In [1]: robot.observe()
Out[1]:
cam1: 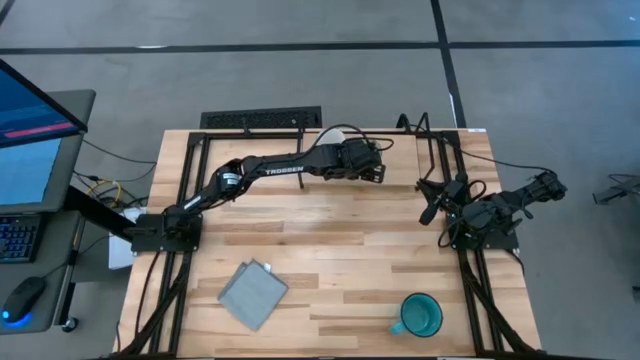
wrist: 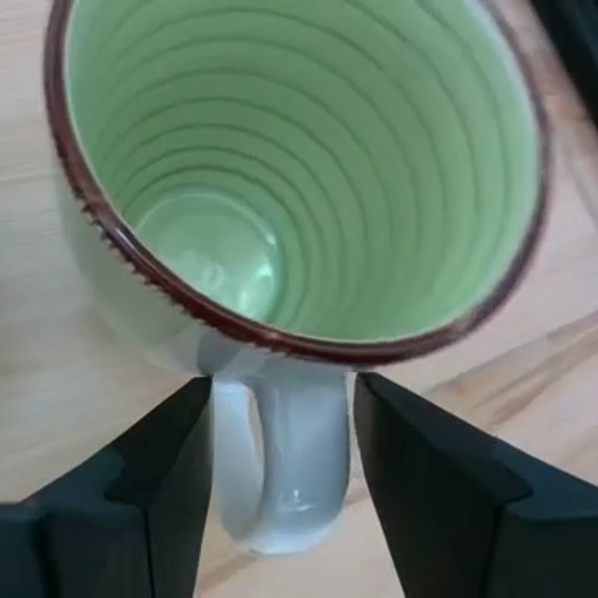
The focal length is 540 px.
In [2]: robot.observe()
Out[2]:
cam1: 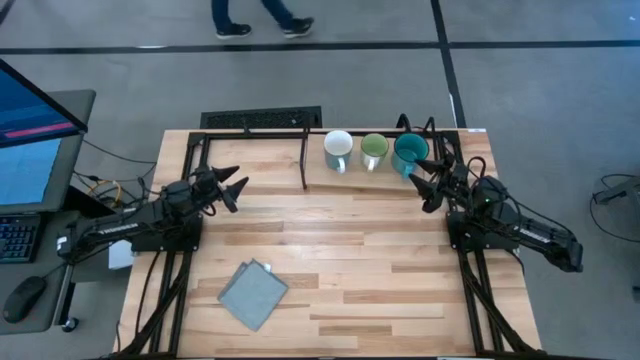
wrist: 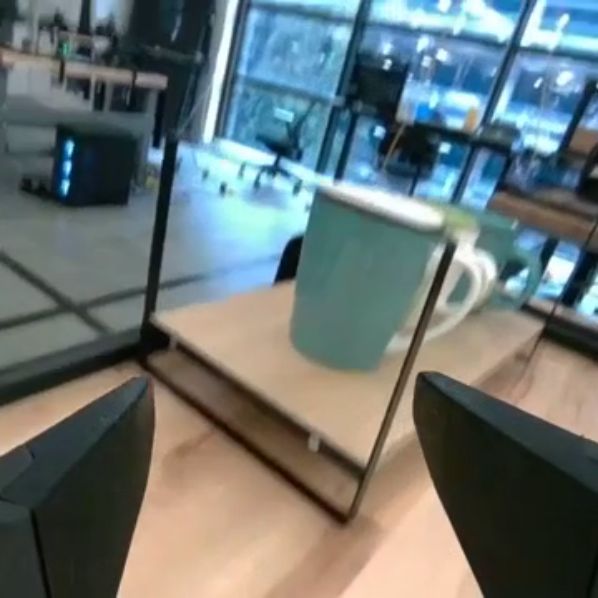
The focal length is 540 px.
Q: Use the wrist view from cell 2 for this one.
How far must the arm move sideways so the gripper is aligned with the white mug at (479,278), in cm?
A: The left/right displacement of the white mug at (479,278) relative to the tool tip is 15.6 cm right.
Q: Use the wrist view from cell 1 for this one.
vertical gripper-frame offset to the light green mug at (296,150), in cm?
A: The vertical component of the light green mug at (296,150)'s offset from the gripper axis, in the wrist image, is 4.5 cm up.
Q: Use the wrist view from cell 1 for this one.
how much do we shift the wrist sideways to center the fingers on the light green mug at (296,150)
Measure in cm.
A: Taken left-right from the claw, the light green mug at (296,150) is located 0.7 cm right.
